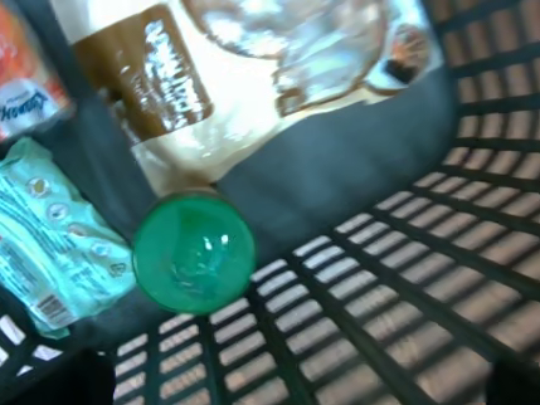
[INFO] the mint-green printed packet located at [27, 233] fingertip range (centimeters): 23
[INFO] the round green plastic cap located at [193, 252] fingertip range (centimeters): 14
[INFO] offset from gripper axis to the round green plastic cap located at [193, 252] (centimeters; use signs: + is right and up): -6, -4
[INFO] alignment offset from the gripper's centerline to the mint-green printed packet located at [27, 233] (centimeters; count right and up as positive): -17, -4
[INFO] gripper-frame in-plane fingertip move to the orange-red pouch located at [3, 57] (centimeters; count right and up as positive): -16, 6
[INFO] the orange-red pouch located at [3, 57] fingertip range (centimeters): 25
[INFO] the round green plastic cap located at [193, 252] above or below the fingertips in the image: above
